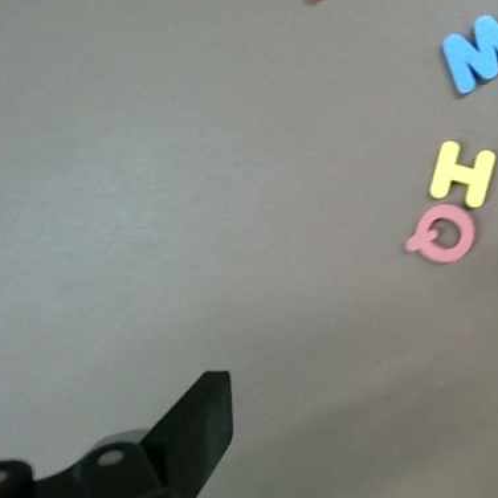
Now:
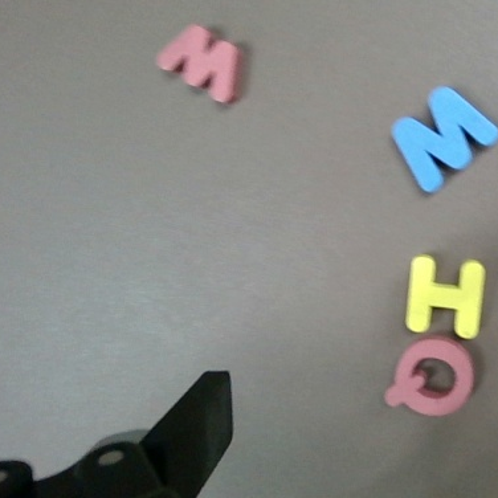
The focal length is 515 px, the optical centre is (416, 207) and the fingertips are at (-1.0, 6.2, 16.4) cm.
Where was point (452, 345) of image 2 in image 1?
[461, 211]
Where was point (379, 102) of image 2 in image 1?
[436, 19]
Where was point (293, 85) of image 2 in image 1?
out of view
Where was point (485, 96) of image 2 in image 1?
out of view
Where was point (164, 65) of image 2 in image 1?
out of view
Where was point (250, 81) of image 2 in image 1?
out of view
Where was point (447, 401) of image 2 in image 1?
[452, 252]
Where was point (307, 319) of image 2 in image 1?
[353, 179]
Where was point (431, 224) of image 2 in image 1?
[460, 118]
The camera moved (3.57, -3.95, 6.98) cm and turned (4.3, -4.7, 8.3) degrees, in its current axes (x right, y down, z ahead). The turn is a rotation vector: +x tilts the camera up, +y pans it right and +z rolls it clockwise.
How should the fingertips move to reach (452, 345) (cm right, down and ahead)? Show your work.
Same point in image 1: (461, 211)
Lens distortion: small
Without the rotation = (461, 211) rotated by (-4.3, 4.7, -8.3) degrees = (507, 240)
Parallax in y = 240 - 345 = -105 px
Pixels from centre = 240 - 207 = 33 px
Depth = (focal length * move down - pixels from centre * move ahead) / parallax = (515 * (-3.95) - 33 * 6.98) / (-105) = (-2034.25 - 230.34) / (-105) = -2264.59 / (-105) = 21.6 cm
Right of the camera = (x - centre x) * depth / focal length = (452 - 416) * 21.6 / 515 = 1.5 cm
Down from the camera = (y - centre y) * depth / focal length = (345 - 207) * 21.6 / 515 = 5.8 cm
Offset = (right, down, depth) - fingertips = (1.5, 5.8, 21.6) - (-1.0, 6.2, 16.4) = (2.5, -0.4, 5.2) cm
Would closing now pinch that exact spot? no
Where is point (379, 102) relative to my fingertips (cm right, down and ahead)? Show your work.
Same point in image 1: (436, 19)
Lens distortion: small
Without the rotation = (436, 19) rotated by (-4.3, 4.7, -8.3) degrees = (453, 57)
Parallax in x = 453 - 379 = 74 px
Pixels from centre = 453 - 416 = 37 px
Depth = (focal length * move right - pixels from centre * move ahead) / parallax = (515 * 3.57 - 37 * 6.98) / 74 = (1838.55 - 258.26) / 74 = 1580.29 / 74 = 21.4 cm
Right of the camera = (x - centre x) * depth / focal length = (379 - 416) * 21.4 / 515 = -1.5 cm
Down from the camera = (y - centre y) * depth / focal length = (102 - 207) * 21.4 / 515 = -4.4 cm
Offset = (right, down, depth) - fingertips = (-1.5, -4.4, 21.4) - (-1.0, 6.2, 16.4) = (-0.5, -10.6, 5.0) cm
Would closing now pinch that exact spot? no
